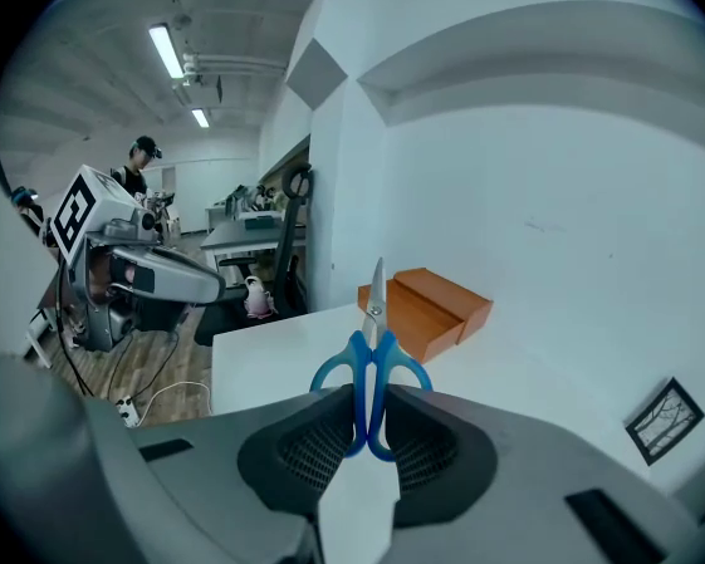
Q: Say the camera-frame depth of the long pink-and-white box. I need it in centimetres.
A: The camera can't see the long pink-and-white box from here.
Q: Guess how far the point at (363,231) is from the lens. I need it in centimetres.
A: 83.7 centimetres from the camera.
